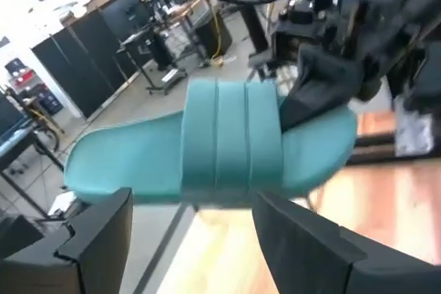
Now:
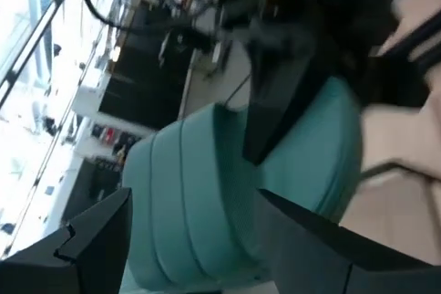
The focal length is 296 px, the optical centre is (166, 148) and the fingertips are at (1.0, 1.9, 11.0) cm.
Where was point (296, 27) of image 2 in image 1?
[352, 66]
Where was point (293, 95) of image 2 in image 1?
[324, 104]
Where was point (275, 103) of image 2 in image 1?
[307, 102]
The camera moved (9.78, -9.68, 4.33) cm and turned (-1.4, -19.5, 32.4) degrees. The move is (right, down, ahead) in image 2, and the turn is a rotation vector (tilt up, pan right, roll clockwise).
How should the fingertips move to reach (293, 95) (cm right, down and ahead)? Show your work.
Same point in image 1: (324, 104)
Lens distortion: small
Without the rotation = (324, 104) rotated by (1.4, 19.5, -32.4) degrees = (413, -49)
Disparity in y = -49 - 95 = -144 px
Pixels from centre = -49 - 148 = -197 px
Depth = (focal length · move down - pixels from centre · move ahead) / disparity = (296 · (-9.68) - (-197) · 4.33) / (-144) = (-2865.28 - (-853.01)) / (-144) = -2012.27 / (-144) = 14.0 cm
Right of the camera = (x - centre x) · depth / focal length = (293 - 166) · 14.0 / 296 = 6.0 cm
Down from the camera = (y - centre y) · depth / focal length = (95 - 148) · 14.0 / 296 = -2.5 cm
From the fingertips = (right, down, depth) - fingertips = (6.0, -2.5, 14.0) - (1.0, 1.9, 11.0) = (5.0, -4.4, 3.0) cm
Between the fingers? no
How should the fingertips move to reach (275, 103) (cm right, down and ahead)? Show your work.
Same point in image 1: (307, 102)
Lens distortion: small
Without the rotation = (307, 102) rotated by (1.4, 19.5, -32.4) degrees = (389, -35)
Disparity in y = -35 - 103 = -138 px
Pixels from centre = -35 - 148 = -183 px
Depth = (focal length · move down - pixels from centre · move ahead) / disparity = (296 · (-9.68) - (-183) · 4.33) / (-138) = (-2865.28 - (-792.39)) / (-138) = -2072.89 / (-138) = 15.0 cm
Right of the camera = (x - centre x) · depth / focal length = (275 - 166) · 15.0 / 296 = 5.5 cm
Down from the camera = (y - centre y) · depth / focal length = (103 - 148) · 15.0 / 296 = -2.3 cm
From the fingertips = (right, down, depth) - fingertips = (5.5, -2.3, 15.0) - (1.0, 1.9, 11.0) = (4.5, -4.2, 4.0) cm
Between the fingers? no
